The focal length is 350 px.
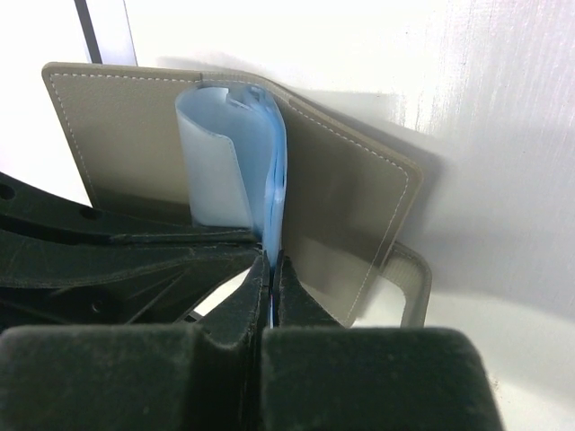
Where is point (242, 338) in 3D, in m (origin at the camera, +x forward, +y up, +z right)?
(0.068, -0.023, -0.009)

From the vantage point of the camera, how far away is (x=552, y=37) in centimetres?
8.5

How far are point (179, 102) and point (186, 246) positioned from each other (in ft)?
0.215

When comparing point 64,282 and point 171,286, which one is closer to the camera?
point 64,282

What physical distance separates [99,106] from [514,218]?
16.4 centimetres

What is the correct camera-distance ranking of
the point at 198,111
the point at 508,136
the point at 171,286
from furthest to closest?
the point at 171,286, the point at 198,111, the point at 508,136

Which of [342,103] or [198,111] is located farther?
[198,111]

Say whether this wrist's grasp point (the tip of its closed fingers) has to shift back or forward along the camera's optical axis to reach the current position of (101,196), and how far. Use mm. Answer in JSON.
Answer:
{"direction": "forward", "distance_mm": 31}

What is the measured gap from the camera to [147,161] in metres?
0.168

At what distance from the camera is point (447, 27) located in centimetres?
9.7

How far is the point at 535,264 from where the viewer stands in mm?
114

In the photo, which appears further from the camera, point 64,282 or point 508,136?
point 64,282

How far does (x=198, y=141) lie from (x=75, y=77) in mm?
54

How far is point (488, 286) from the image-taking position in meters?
0.128

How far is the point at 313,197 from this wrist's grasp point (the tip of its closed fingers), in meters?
0.032

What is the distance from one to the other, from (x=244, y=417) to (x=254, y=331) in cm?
1.6

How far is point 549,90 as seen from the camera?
3.55 inches

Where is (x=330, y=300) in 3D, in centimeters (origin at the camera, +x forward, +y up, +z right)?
(18.1, -4.2, 2.1)

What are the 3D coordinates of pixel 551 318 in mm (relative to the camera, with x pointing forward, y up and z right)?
(120, -35, 90)

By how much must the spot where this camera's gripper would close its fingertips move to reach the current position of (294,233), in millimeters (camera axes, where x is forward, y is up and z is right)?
(18, 12, 8)

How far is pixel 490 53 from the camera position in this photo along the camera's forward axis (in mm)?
94

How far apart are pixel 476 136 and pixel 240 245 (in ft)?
0.387

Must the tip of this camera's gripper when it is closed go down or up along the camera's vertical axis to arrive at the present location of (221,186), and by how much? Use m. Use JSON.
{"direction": "up", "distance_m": 0.034}

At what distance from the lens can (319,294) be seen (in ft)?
0.595

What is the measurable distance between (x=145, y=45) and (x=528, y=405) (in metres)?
0.242

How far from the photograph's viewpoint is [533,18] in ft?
0.280

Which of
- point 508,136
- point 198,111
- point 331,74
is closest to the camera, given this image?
point 508,136
